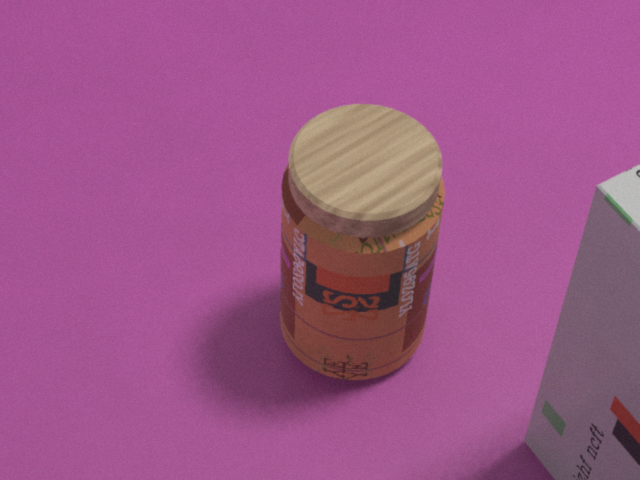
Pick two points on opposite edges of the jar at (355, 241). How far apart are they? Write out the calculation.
True span ≈ 6.7 cm
Endpoints: (281, 241), (437, 242)
Apparent span = √((437 - 281)² + (242 - 241)²) = 156 px
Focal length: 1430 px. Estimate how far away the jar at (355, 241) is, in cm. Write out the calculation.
Depth = focal length · true span / apparent span = 1430 · 6.7 / 156 = 61.4 cm
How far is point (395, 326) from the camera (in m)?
0.630
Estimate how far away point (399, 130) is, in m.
0.595
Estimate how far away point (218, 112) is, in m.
0.765
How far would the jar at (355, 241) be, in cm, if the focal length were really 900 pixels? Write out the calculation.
Depth = focal length · true span / apparent span = 900 · 6.7 / 156 = 38.7 cm
